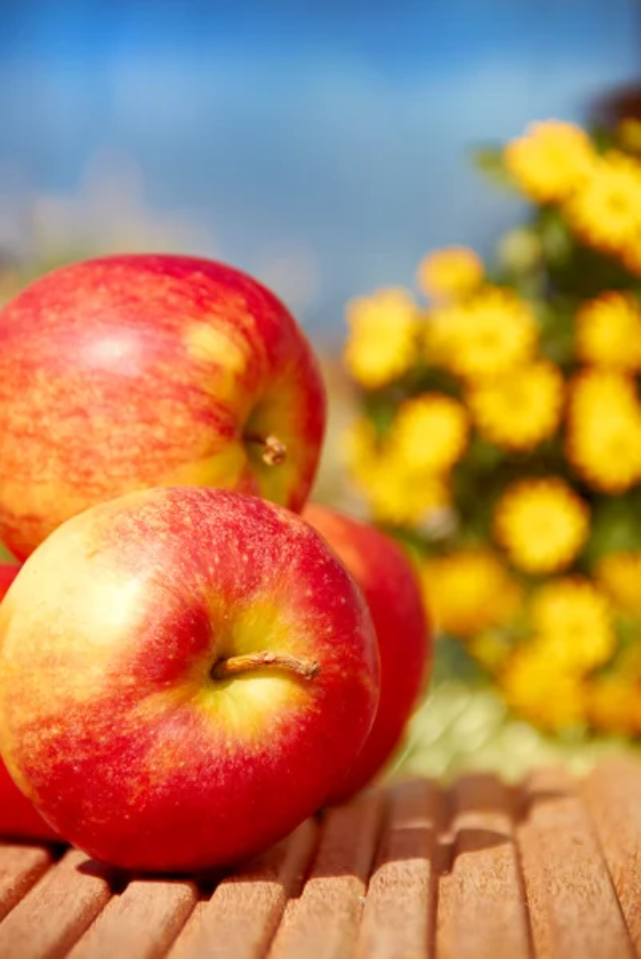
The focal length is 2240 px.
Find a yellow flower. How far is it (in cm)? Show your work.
Position in the image: (481, 334)
Edge pixels: (426, 346), (536, 322)
Size in the image = sqrt((536 - 426)^2 + (346 - 322)^2) = 113 px
Real size ≈ 3.6 cm
Depth = focal length * real size / size in the image = 2240 * 3.6 / 113 = 71.4 cm
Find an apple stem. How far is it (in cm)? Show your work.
Position in the image: (262, 662)
Edge pixels: (213, 667), (318, 665)
Size in the image = sqrt((318 - 213)^2 + (667 - 665)^2) = 105 px
Real size ≈ 2.0 cm
Depth = focal length * real size / size in the image = 2240 * 2.0 / 105 = 42.7 cm
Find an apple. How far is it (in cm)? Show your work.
Position in the image: (392, 635)
Edge pixels: (370, 526), (389, 760)
Size in the image = sqrt((389 - 370)^2 + (760 - 526)^2) = 235 px
Real size ≈ 5.4 cm
Depth = focal length * real size / size in the image = 2240 * 5.4 / 235 = 51.5 cm
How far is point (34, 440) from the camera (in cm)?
45.9
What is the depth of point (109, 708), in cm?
41.2
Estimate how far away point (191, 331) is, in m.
0.461
